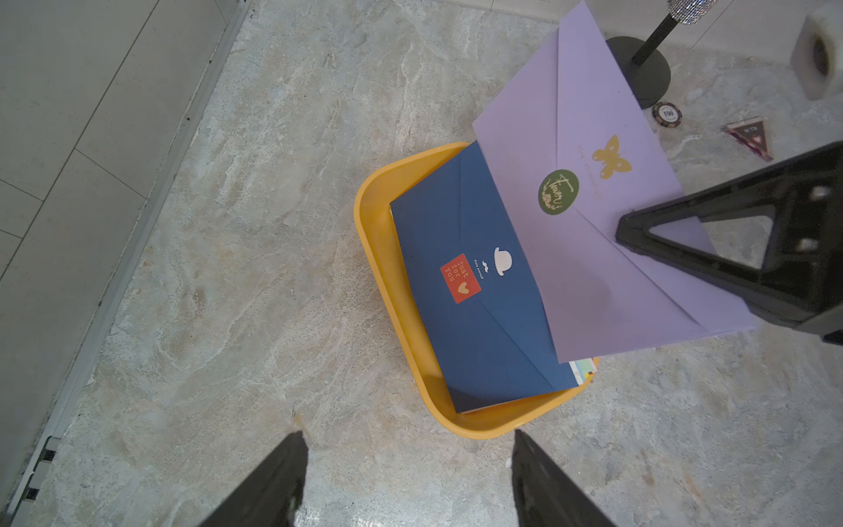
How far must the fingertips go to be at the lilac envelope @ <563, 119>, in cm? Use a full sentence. Measured from the fingertips, the lilac envelope @ <563, 119> is 21.8 cm away.
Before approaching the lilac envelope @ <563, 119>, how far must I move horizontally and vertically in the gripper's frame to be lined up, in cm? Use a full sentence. To center the lilac envelope @ <563, 119> on the tool axis, the gripper moves 10.8 cm right and 8.6 cm up.
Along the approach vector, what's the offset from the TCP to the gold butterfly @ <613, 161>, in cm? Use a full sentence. The forward distance from the fingertips along the tool axis to the gold butterfly @ <613, 161> is 13.9 cm.
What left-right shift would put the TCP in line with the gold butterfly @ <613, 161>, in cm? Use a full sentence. The lateral move that lines the hand up with the gold butterfly @ <613, 161> is 13.1 cm right.
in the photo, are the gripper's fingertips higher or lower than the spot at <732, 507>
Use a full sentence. In the photo, the gripper's fingertips appear higher than the spot at <732, 507>.
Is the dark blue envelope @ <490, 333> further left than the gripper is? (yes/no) no
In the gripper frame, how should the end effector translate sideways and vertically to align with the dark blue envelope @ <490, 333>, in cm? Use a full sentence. The in-plane displacement from the gripper axis to the dark blue envelope @ <490, 333> amounts to 7.1 cm right and 7.6 cm down.
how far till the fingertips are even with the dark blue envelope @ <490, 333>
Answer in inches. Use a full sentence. Measured along the approach axis, the fingertips are short of the dark blue envelope @ <490, 333> by 5.9 in.
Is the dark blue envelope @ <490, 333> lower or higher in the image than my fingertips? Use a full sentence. The dark blue envelope @ <490, 333> is higher in the image.
